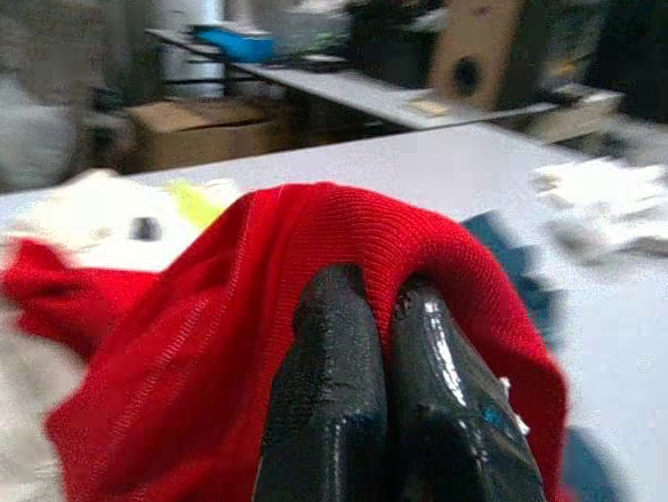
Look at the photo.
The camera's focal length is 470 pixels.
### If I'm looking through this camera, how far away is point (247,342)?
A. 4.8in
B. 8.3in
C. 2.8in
A

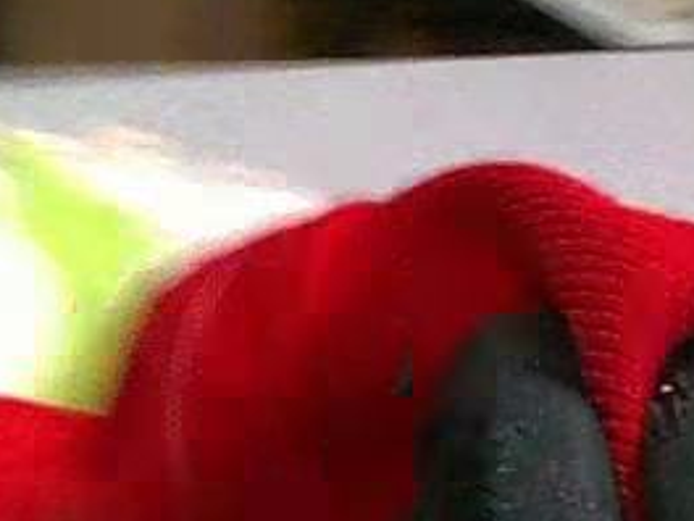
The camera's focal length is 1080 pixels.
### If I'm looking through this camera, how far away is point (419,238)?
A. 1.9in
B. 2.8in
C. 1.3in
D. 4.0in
D

